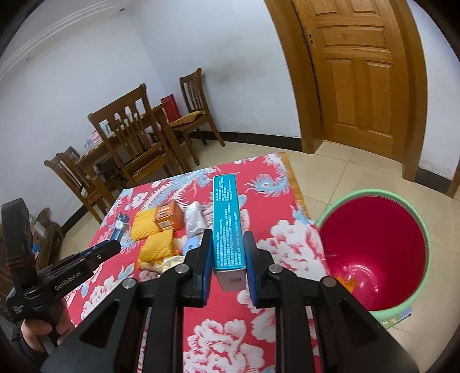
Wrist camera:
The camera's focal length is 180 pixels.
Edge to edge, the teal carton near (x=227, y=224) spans 0.8 in.
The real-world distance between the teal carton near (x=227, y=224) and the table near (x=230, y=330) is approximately 6.2 in.
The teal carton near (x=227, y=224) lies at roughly 4.6 in from the camera.
